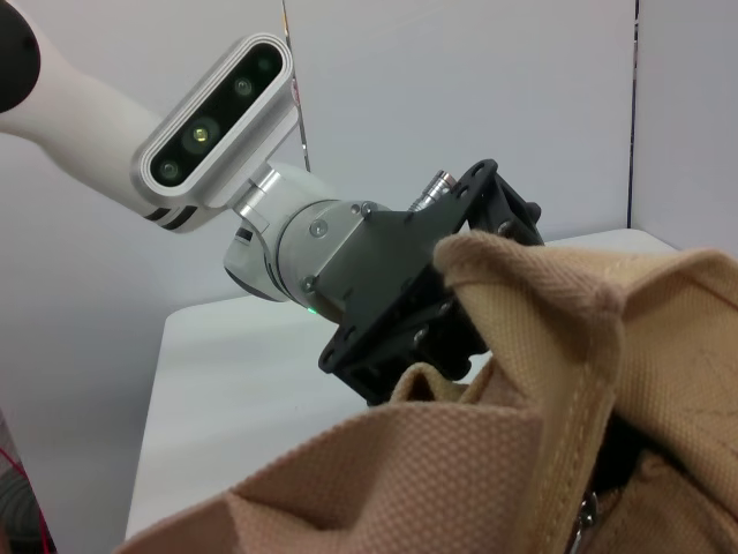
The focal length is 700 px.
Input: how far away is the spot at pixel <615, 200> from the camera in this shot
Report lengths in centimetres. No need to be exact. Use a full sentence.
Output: From the viewpoint of this photo, the spot at pixel <615, 200> is 90 centimeters away.
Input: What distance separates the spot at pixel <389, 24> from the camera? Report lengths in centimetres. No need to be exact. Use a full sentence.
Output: From where the picture was taken, the spot at pixel <389, 24> is about 76 centimeters away.
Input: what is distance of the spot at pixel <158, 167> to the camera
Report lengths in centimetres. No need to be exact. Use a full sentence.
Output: The distance between the lens and the spot at pixel <158, 167> is 28 centimeters.
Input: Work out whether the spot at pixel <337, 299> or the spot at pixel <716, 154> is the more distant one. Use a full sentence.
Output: Of the spot at pixel <337, 299> and the spot at pixel <716, 154>, the one sitting further away is the spot at pixel <716, 154>.
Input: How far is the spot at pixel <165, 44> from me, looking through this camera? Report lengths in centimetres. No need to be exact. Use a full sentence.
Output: The camera sees the spot at pixel <165, 44> at a depth of 72 centimeters.
